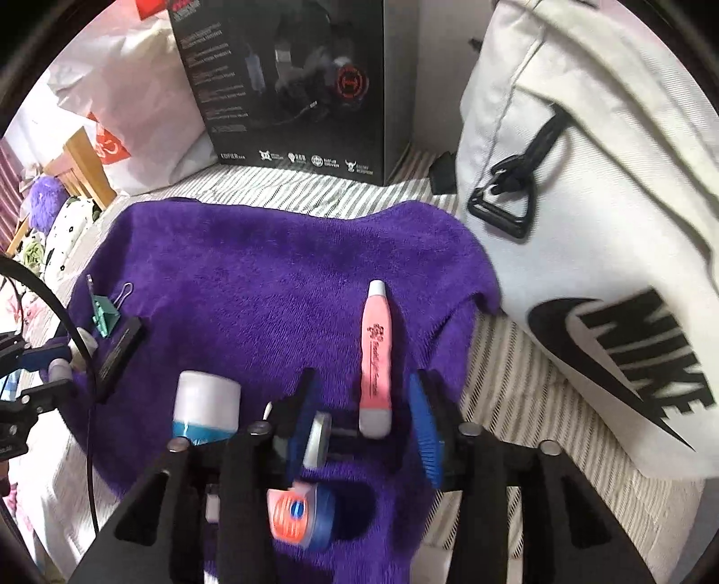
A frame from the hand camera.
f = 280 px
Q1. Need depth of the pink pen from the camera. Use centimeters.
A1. 14.1 cm

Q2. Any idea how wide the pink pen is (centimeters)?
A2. 1.5 cm

